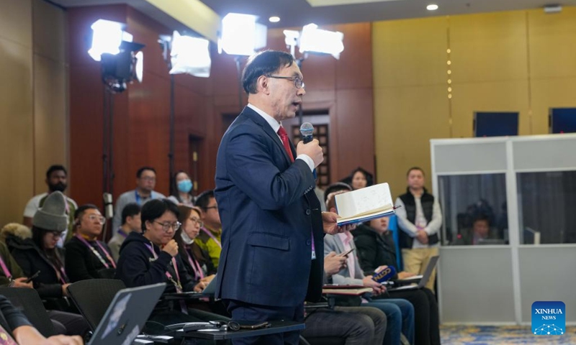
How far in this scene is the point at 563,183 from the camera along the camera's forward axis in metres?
7.91

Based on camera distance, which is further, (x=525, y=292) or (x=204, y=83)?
(x=204, y=83)

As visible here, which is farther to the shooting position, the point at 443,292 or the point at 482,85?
the point at 482,85

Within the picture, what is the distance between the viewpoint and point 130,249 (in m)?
4.24

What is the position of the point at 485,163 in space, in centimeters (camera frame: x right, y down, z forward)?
(202, -9, 805)

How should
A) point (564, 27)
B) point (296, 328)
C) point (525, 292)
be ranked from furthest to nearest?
1. point (564, 27)
2. point (525, 292)
3. point (296, 328)

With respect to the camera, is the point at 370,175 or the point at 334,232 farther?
the point at 370,175

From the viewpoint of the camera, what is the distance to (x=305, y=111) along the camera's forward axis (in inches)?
400

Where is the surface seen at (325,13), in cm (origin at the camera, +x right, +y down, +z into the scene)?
(41, -174, 859)

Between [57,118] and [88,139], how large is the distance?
1.22ft

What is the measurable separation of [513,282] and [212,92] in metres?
4.58

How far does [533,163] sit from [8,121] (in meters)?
5.07

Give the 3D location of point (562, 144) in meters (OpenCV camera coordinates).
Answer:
(2.75, -0.28, 7.89)

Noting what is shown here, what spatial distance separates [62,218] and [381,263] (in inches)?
88.2

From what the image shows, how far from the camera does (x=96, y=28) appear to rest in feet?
23.4

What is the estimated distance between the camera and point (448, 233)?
8.08 m

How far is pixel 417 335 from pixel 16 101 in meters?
4.17

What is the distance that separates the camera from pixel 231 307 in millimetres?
2465

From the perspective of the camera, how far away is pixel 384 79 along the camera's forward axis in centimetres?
992

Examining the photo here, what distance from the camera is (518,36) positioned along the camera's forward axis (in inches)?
377

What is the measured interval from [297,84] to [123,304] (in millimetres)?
1035

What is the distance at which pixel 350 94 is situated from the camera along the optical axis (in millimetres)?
9906

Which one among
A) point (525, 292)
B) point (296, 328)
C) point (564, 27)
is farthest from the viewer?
point (564, 27)
